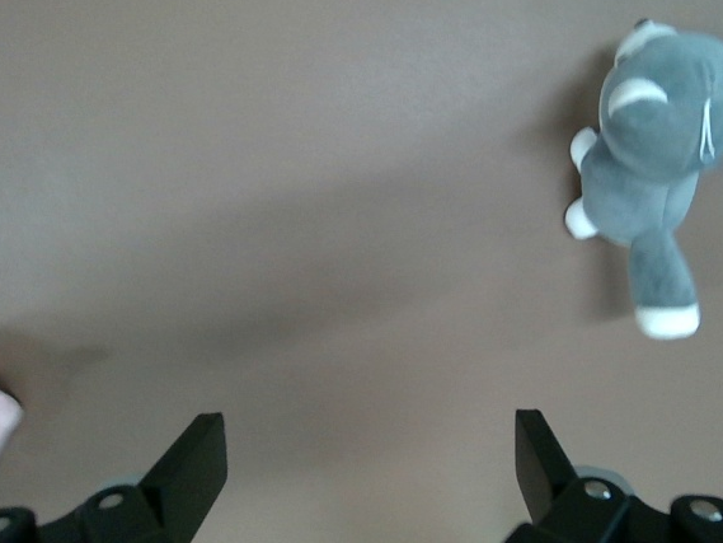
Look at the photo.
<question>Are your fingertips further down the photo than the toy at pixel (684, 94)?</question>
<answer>Yes</answer>
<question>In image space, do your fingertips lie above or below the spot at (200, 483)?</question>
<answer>Above</answer>
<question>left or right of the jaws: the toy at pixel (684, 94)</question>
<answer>Right</answer>
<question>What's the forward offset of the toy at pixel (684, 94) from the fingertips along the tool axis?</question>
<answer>Approx. 20.9 cm</answer>
